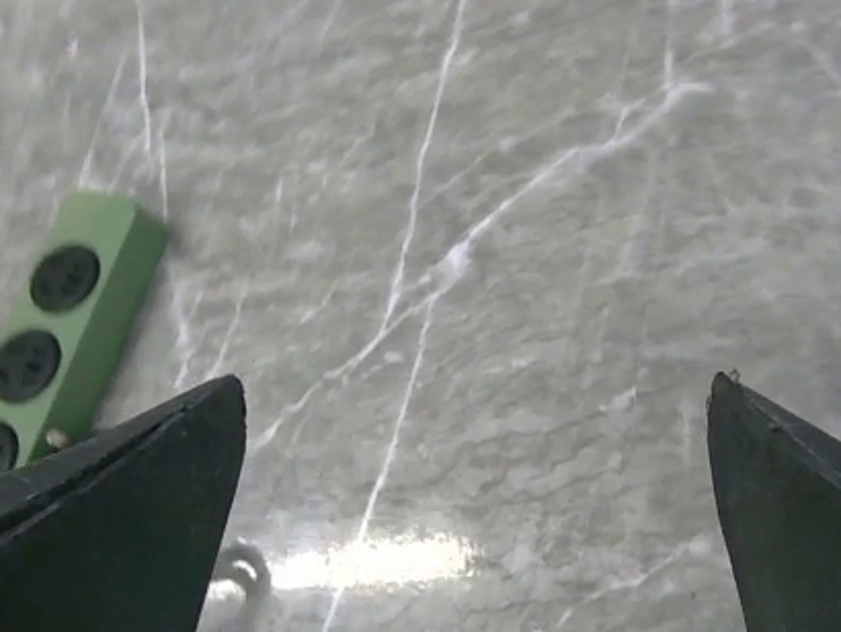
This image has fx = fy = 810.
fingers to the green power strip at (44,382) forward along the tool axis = 123 millimeters
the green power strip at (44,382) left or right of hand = left
